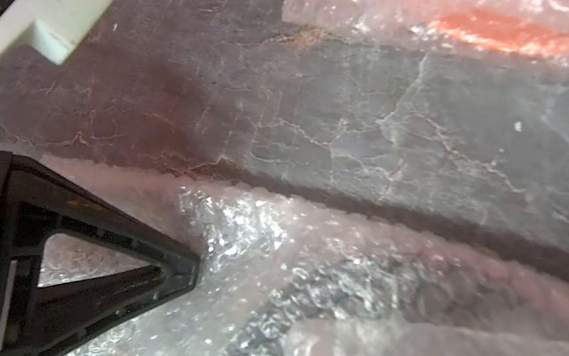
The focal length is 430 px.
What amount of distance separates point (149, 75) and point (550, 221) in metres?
0.218

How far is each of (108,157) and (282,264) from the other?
132 millimetres

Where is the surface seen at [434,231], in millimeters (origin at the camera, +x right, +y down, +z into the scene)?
(58, 19, 164)

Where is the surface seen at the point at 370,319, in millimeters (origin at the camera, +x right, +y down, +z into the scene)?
(31, 46, 151)

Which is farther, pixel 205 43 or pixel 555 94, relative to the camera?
pixel 205 43

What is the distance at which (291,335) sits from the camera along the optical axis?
0.163 m

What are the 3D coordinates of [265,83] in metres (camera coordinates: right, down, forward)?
(-0.009, -0.046, 0.220)

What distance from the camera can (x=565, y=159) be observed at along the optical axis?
152 mm

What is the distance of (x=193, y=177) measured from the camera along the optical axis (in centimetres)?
22.0

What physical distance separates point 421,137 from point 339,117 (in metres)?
0.039

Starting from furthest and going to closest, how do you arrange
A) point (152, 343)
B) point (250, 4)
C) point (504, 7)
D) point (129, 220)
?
point (250, 4) > point (152, 343) > point (129, 220) > point (504, 7)

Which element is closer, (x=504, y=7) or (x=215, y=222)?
(x=504, y=7)

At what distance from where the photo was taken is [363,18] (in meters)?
0.174

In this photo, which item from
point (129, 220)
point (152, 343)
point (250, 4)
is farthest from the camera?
point (250, 4)

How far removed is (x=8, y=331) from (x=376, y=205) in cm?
13.6

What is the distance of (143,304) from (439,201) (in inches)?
4.91

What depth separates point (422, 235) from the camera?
154mm

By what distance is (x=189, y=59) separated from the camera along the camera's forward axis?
247 mm

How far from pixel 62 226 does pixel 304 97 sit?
0.376 ft

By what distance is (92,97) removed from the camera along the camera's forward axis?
27.3 cm

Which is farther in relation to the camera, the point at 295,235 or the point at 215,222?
the point at 215,222

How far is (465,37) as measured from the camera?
157mm

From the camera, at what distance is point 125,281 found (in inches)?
7.05
